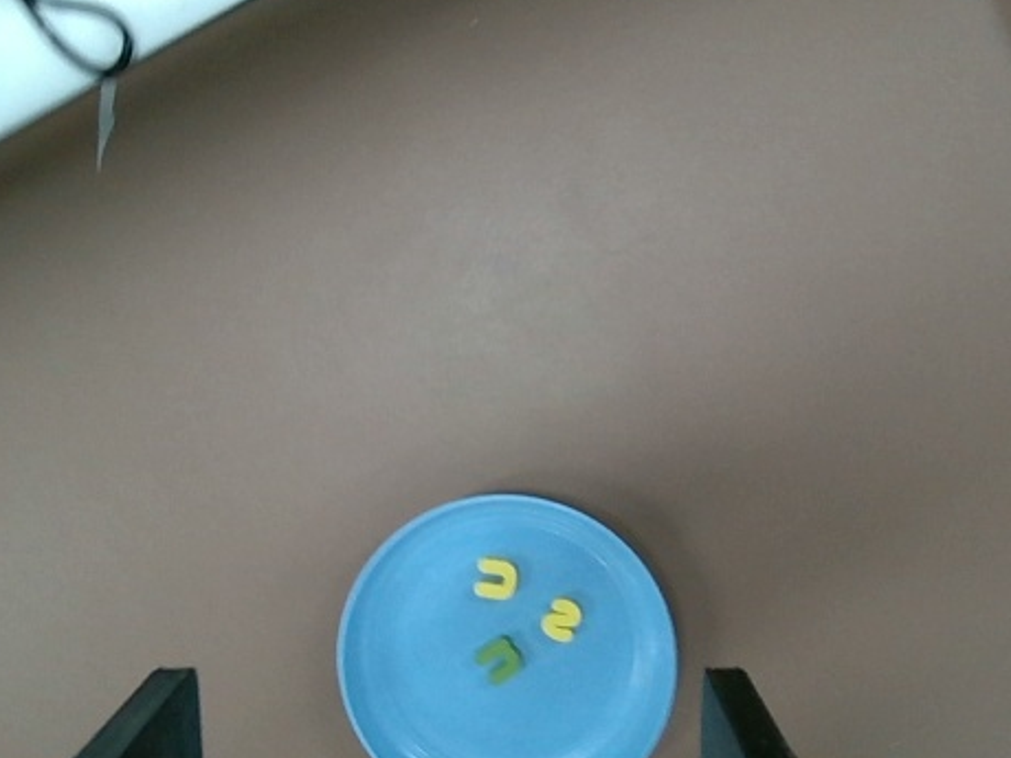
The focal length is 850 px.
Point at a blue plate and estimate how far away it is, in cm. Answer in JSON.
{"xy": [508, 726], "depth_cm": 51.1}
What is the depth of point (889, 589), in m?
0.508
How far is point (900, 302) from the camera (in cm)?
50.3
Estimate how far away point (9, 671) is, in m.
0.539
